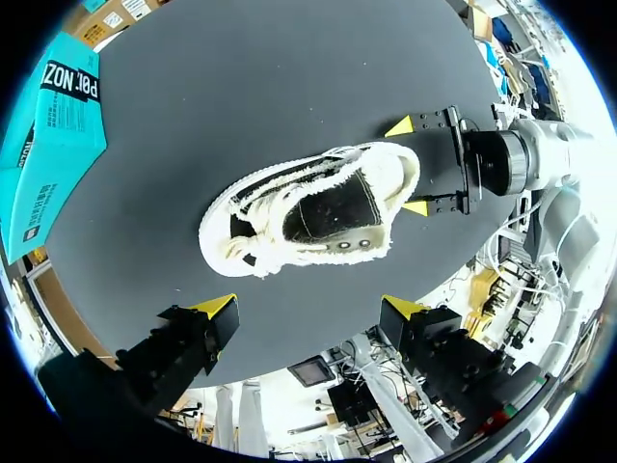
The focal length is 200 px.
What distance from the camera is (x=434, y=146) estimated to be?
0.860 ft

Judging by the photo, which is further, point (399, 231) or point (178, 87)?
point (399, 231)

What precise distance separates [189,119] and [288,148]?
129mm

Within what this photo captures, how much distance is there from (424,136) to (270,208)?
0.259 metres

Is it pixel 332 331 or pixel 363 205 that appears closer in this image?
pixel 363 205

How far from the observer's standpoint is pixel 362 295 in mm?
298

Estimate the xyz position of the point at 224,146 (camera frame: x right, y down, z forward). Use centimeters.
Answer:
(-9.8, -9.1, 20.5)

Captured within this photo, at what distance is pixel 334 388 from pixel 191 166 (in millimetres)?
1507

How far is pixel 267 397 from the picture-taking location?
4.585 feet

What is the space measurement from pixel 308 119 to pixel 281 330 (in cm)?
29.7

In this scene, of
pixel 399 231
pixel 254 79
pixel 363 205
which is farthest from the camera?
pixel 399 231

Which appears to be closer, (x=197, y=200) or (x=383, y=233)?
(x=383, y=233)

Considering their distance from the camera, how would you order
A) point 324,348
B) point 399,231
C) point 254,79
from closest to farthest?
point 254,79, point 399,231, point 324,348

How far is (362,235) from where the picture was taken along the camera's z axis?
0.172m

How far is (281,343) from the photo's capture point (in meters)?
0.291

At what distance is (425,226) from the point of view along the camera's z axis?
0.293m

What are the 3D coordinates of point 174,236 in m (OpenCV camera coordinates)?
(-0.172, 0.013, 0.216)

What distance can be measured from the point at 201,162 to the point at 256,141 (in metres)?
0.070

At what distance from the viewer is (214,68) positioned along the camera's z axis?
0.174 metres

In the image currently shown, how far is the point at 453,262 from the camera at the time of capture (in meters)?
0.337

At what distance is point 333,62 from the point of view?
0.202 metres

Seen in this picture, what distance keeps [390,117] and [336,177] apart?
0.560 feet

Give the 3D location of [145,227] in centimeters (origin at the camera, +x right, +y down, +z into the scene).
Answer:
(-21.6, 0.1, 20.3)
